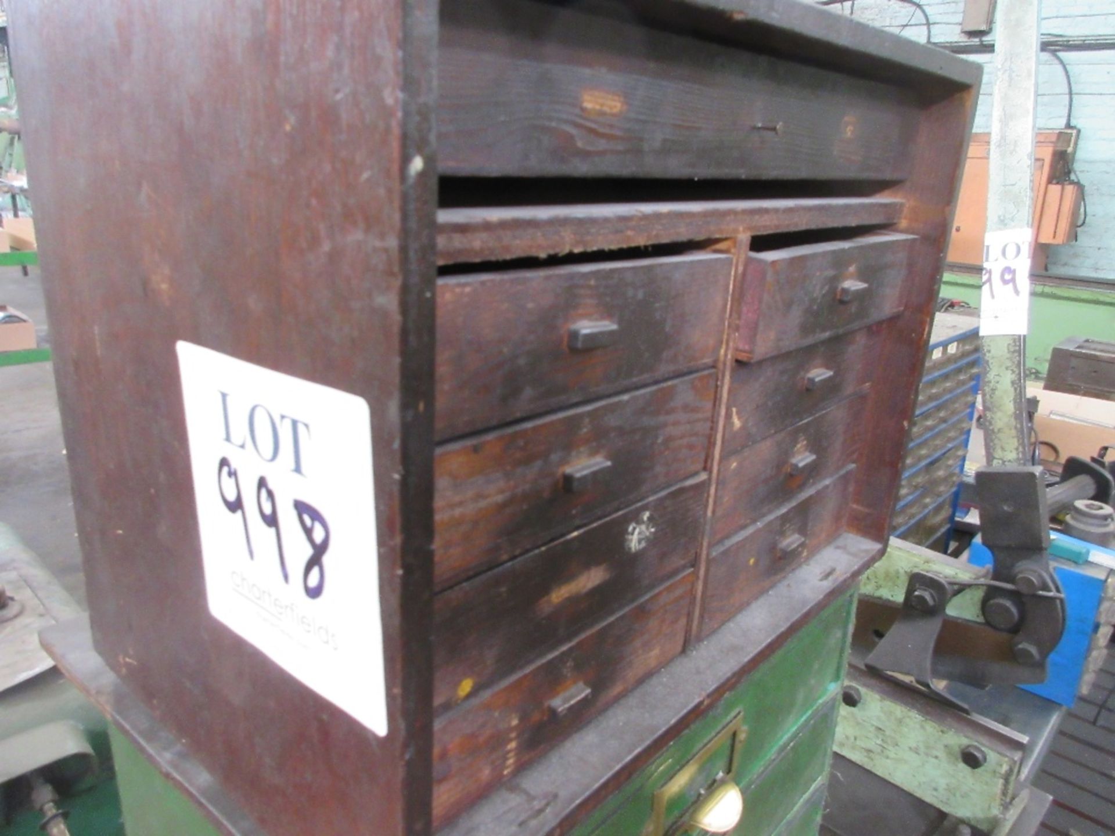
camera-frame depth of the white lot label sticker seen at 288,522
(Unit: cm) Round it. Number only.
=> 62
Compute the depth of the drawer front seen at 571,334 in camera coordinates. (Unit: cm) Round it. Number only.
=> 65
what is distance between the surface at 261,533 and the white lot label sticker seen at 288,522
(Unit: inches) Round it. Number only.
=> 1
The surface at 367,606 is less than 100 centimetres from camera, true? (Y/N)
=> Y.
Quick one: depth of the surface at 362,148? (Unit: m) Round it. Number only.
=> 0.52
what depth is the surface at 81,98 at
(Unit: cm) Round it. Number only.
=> 67
